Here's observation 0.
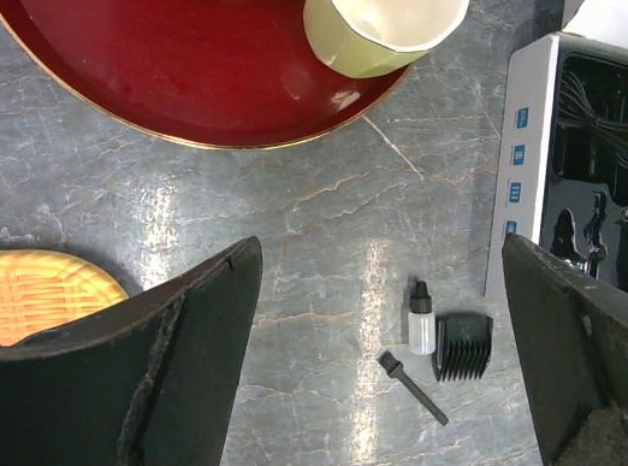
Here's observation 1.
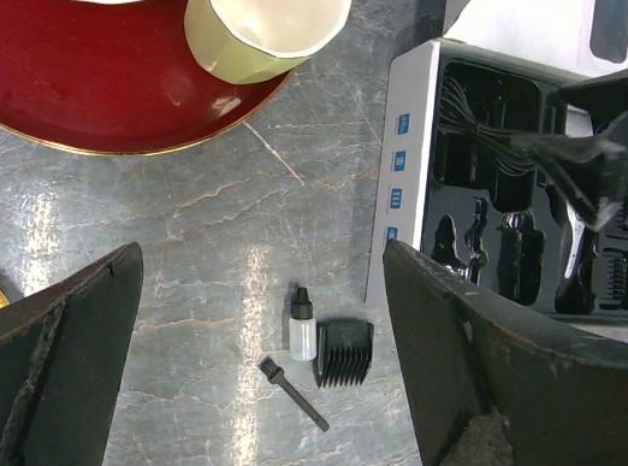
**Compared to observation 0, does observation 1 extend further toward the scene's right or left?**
Right

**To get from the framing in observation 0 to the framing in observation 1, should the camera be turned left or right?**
Right

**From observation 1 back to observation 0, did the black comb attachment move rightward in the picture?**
Yes

